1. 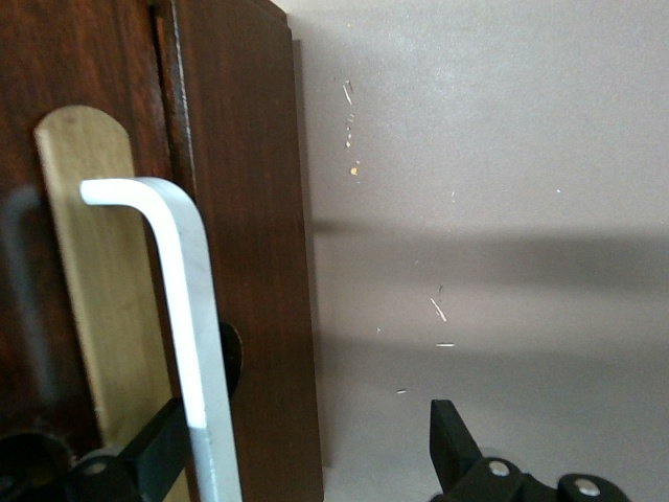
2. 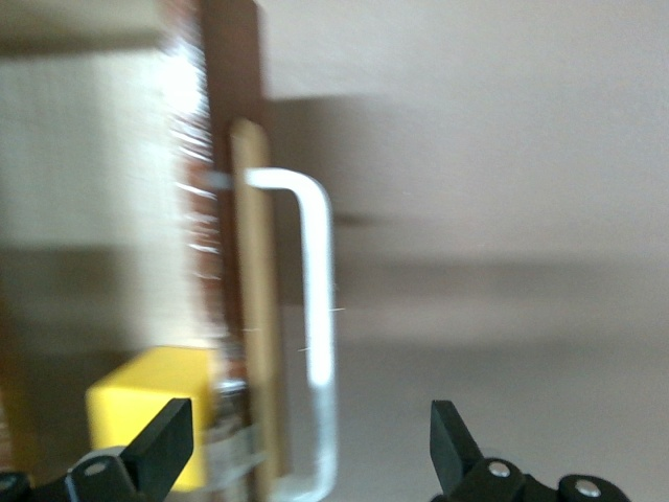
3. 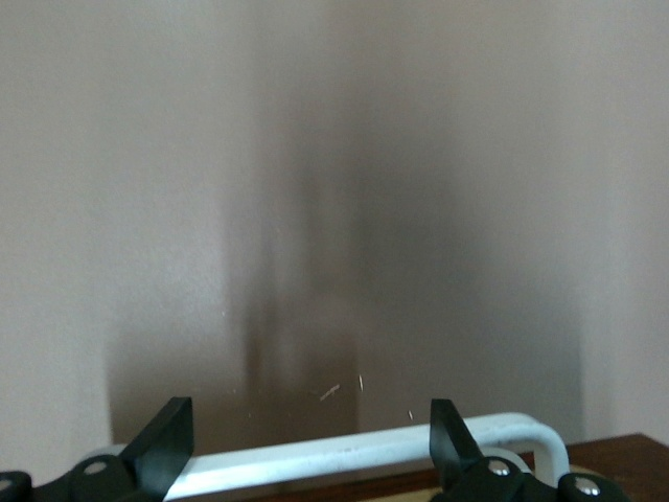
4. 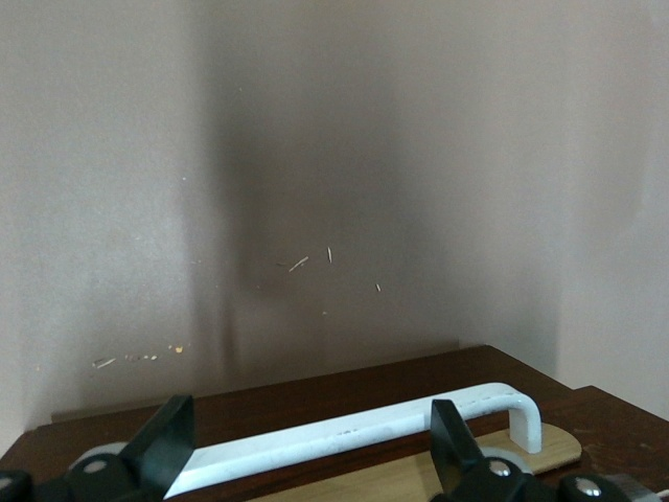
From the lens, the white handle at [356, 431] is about 15.7 centimeters away.
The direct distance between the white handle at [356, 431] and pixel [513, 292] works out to 24.9 centimeters.
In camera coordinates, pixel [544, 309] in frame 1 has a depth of 23.2 centimeters.
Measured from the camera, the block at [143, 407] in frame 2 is 17.7 centimeters away.
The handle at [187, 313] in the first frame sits 11.5 centimeters from the camera.
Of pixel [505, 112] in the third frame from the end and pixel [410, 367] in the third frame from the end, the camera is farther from pixel [410, 367] in the third frame from the end.
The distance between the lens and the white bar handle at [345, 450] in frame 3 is 15.4 centimeters.
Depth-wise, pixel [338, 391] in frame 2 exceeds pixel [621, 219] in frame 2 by 7.0 centimeters.
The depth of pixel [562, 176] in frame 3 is 32.6 centimeters.
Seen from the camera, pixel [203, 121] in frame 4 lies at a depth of 26.4 centimeters.
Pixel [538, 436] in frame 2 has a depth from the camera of 33.4 centimeters.
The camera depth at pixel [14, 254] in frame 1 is 10.1 centimeters.
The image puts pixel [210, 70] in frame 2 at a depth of 15.8 centimeters.
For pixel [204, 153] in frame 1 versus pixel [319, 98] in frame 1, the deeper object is pixel [319, 98] in frame 1.
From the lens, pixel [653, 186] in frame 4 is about 38.5 centimeters away.
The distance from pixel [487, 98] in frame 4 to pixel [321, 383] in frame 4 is 25.7 centimeters.
